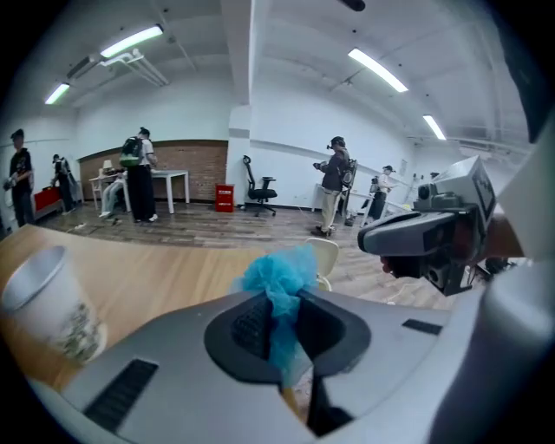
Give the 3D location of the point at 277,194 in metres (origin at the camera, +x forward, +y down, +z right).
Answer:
(3.133, -0.629, -0.025)

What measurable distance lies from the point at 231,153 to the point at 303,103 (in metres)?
1.940

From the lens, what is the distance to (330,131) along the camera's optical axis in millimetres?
2646

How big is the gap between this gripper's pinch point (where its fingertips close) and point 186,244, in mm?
1708

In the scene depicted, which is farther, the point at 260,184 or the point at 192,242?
the point at 260,184

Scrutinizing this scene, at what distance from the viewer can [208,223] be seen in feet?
6.522

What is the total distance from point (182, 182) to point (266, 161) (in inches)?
79.54

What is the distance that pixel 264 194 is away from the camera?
265.3cm

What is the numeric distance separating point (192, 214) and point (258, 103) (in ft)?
8.548

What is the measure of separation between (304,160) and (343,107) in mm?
1750

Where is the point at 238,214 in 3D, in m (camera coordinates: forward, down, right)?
(2.510, -0.117, -0.787)

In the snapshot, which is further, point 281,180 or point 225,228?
point 281,180

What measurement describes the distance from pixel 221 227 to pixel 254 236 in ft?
1.818

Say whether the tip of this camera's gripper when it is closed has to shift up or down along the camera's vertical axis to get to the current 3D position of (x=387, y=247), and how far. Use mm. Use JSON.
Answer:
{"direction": "up", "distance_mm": 24}

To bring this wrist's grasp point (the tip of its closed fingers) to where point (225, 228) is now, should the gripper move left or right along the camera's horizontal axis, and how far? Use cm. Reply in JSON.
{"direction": "left", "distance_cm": 83.6}

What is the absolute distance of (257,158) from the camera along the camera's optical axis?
8.897ft

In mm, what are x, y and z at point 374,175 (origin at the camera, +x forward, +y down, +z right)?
(3360, -1371, 2893)

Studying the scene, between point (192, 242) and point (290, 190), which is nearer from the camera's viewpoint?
point (192, 242)

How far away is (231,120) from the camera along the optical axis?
2.055m

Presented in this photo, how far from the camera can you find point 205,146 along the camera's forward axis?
7.889 ft

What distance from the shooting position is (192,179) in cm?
262.2

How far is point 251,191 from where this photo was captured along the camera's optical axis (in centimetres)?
262.4

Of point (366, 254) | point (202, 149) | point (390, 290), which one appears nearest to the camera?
point (390, 290)

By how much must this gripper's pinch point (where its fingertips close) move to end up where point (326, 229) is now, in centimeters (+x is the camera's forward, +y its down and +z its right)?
(199.1, 9.3, 78.1)

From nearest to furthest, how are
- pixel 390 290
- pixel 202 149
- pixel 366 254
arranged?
pixel 390 290 < pixel 366 254 < pixel 202 149

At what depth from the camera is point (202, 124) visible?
214.0 centimetres

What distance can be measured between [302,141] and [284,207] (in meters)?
1.625
